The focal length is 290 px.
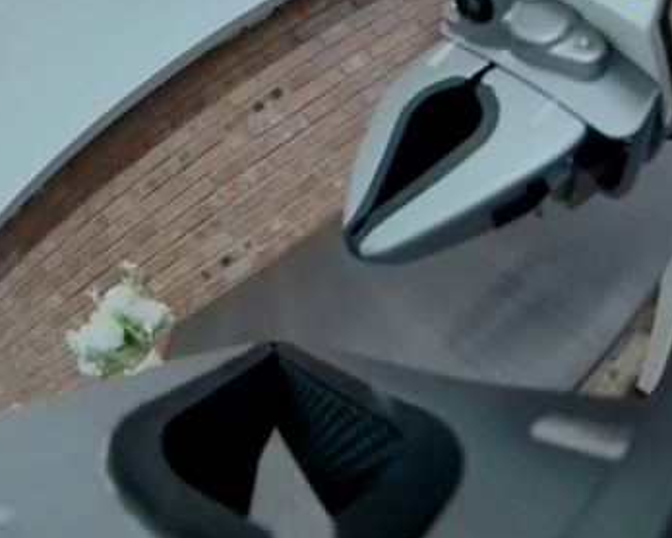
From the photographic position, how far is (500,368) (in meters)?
0.360

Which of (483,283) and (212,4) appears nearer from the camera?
(483,283)

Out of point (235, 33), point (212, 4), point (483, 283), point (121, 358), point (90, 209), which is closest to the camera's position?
point (121, 358)

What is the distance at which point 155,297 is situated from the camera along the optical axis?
917 millimetres

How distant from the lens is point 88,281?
2.683 feet

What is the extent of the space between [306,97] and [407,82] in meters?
0.824

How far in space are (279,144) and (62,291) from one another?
97.4 cm

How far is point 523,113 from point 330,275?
641mm

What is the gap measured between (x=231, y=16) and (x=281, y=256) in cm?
75.3

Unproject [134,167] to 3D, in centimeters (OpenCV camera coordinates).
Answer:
(-62.2, -30.2, 72.8)

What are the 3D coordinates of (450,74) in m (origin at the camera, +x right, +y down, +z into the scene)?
(0.057, -0.085, 0.117)

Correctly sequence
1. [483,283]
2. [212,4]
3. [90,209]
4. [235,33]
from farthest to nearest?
[90,209], [235,33], [212,4], [483,283]

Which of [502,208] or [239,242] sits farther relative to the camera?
[239,242]

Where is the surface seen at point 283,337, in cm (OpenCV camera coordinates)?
(-10.7, 14.9, 62.9)

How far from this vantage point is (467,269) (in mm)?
510

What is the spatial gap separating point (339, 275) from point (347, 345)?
216 millimetres

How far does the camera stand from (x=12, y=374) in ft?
2.795

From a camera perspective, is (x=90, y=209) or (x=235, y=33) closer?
(x=235, y=33)

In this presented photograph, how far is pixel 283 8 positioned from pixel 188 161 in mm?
590

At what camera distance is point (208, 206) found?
85.5 cm

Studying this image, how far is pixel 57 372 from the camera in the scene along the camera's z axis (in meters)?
0.913

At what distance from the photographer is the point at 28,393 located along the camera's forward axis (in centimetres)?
91.0

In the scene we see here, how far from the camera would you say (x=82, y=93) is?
49.9 cm
